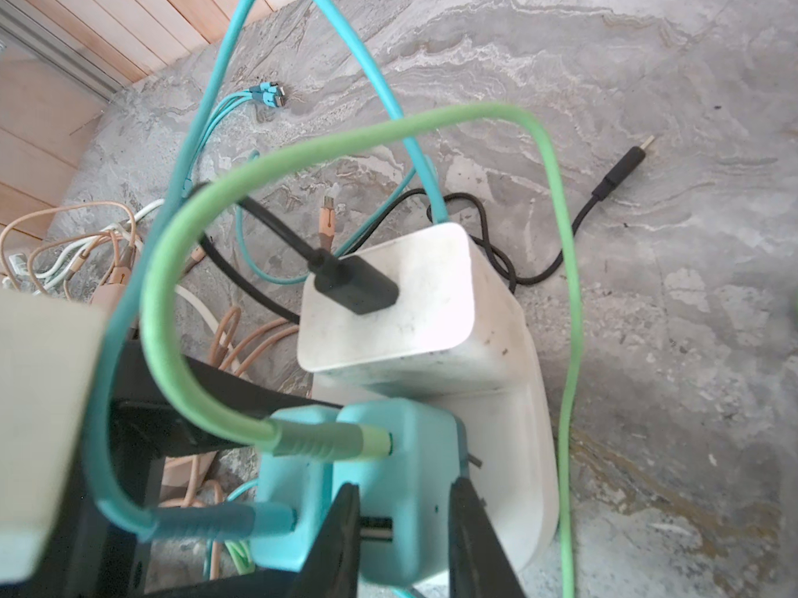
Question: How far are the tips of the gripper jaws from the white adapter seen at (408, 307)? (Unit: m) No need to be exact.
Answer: 0.04 m.

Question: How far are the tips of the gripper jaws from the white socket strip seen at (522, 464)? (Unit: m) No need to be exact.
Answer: 0.04 m.

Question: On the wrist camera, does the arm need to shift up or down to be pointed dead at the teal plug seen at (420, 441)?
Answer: Up.

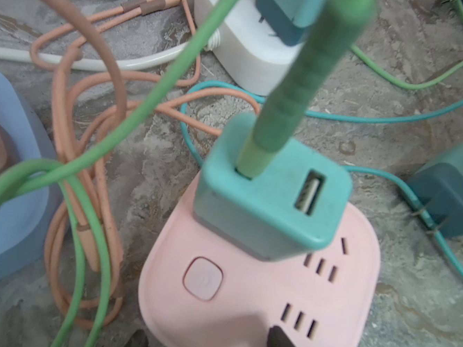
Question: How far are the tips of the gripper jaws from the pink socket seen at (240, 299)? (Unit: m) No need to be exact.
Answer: 0.02 m.

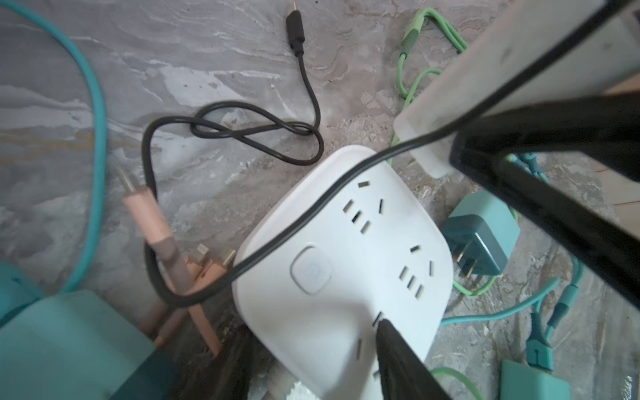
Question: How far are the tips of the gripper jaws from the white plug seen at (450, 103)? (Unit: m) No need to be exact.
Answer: 0.10 m.

